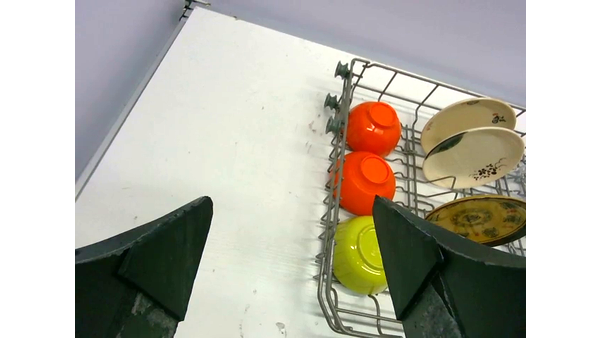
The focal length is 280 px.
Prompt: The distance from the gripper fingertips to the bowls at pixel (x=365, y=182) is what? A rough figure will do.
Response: The bowls at pixel (x=365, y=182) is 11 inches away.

